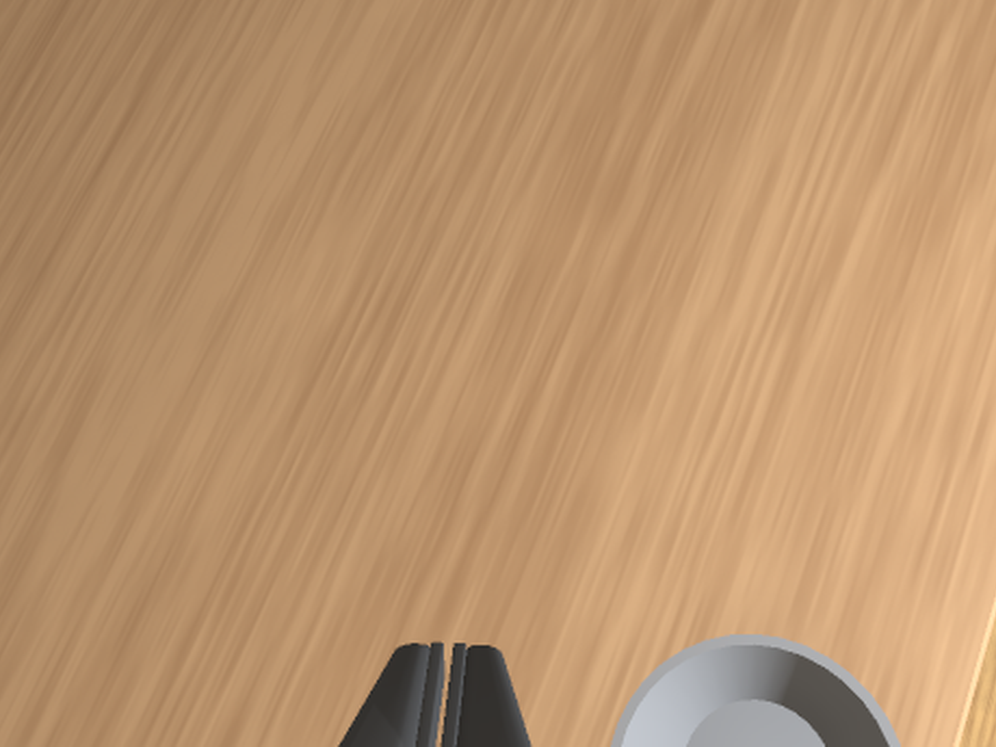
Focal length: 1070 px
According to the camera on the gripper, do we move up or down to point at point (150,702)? down
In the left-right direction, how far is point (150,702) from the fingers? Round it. 15 centimeters to the left
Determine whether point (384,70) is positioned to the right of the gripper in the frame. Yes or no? no
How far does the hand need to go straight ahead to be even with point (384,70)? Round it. 42 centimeters
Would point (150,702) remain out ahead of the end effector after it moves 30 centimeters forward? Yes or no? no
